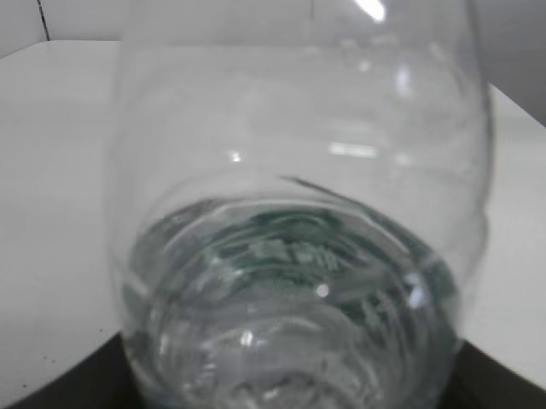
(1) How far from the camera would you say the point at (507,123) is? Answer in mm. Format: JSON
Solution: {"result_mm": 306}
(2) What's the z-distance of the point at (6,327) from the camera? Answer in mm. Format: JSON
Solution: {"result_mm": 153}
(3) I want to know how far the point at (497,304) is from the point at (77,87). Answer in mm. Format: JSON
Solution: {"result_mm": 356}
(4) Tell me the distance between the camera and the point at (30,115). Answer in mm. Format: JSON
Solution: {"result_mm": 317}
